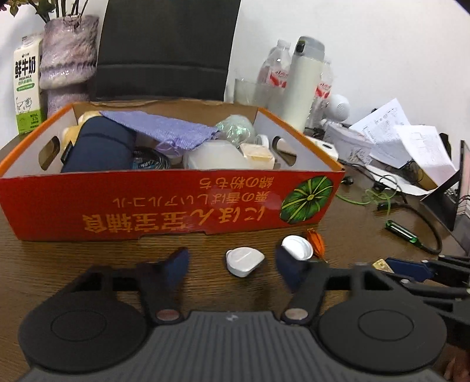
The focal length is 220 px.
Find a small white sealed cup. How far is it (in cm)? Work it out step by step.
Location: (243, 261)
Opposite edges: (228, 271), (254, 248)
Span in pixels = sqrt((254 - 228)^2 + (271 - 248)^2) = 35 px
Real span ≈ 2.7 cm
Distance = focal length * real span / span in pixels = 220 * 2.7 / 35 = 17.0 cm
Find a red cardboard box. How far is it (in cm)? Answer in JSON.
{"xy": [164, 202], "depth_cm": 15.4}
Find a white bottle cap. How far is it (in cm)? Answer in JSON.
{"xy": [297, 247], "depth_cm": 18.8}
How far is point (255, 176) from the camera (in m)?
0.16
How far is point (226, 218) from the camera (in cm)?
18.4
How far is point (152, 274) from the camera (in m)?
0.09
